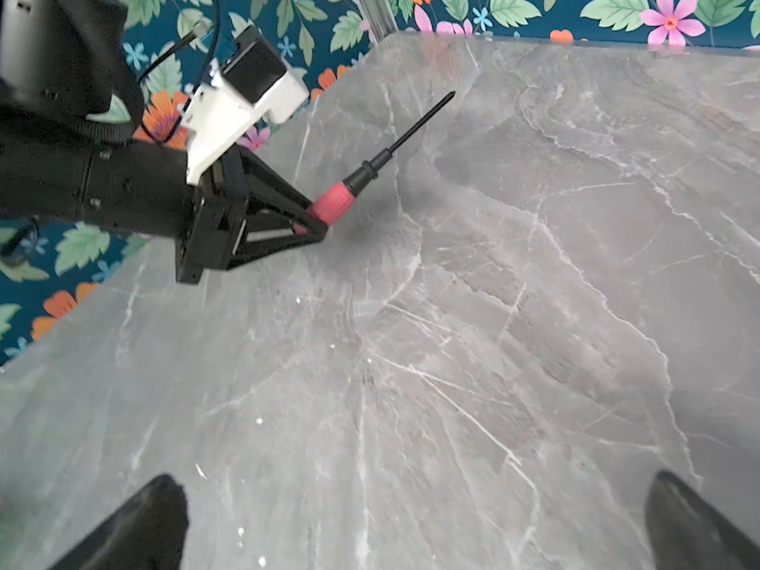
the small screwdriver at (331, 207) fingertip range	27.8 cm
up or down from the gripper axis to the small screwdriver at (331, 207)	down
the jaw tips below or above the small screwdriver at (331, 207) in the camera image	below
